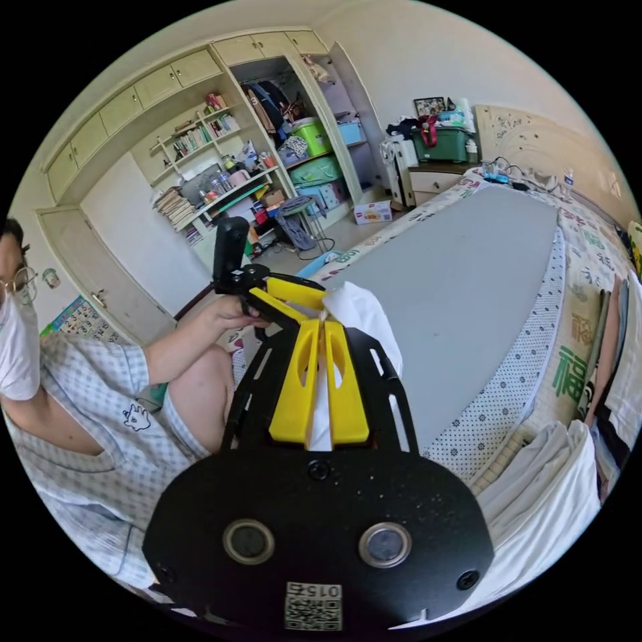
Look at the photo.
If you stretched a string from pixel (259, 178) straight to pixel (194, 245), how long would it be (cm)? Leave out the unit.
107.2
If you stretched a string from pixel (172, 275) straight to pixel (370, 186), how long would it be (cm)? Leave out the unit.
319.1
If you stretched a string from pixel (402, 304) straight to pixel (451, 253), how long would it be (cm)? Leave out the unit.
26.0
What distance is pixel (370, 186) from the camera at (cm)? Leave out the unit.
241.1
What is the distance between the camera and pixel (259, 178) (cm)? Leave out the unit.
174.9
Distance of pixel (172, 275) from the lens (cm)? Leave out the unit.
214.3
